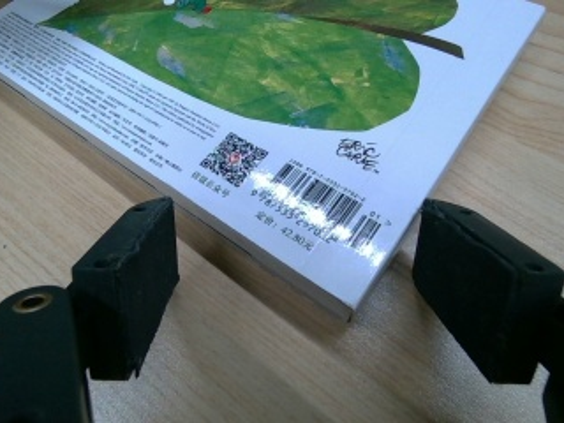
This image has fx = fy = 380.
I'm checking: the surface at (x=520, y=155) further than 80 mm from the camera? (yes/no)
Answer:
Yes.
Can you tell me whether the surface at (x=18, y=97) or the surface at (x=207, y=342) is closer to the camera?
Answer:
The surface at (x=207, y=342).
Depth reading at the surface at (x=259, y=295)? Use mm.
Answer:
About 105 mm.
